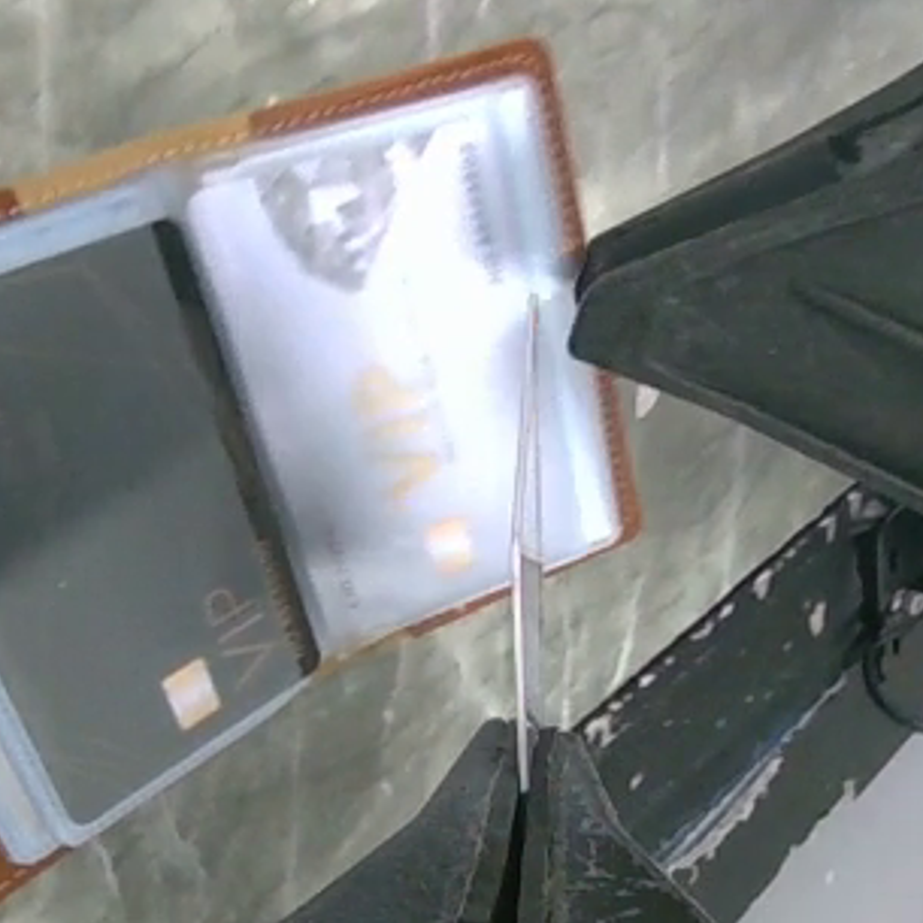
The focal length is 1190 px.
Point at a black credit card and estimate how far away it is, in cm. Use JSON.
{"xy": [52, 407], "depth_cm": 17.5}
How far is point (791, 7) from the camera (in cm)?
31.9
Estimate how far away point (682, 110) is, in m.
0.293
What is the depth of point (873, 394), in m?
0.187
